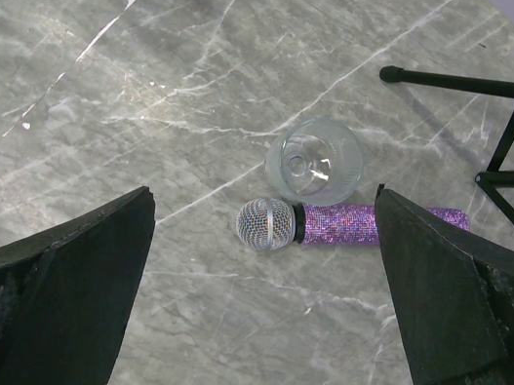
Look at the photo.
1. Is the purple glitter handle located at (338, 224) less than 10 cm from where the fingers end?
no
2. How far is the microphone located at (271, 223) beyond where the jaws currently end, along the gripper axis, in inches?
About 3.5 in, forward only.
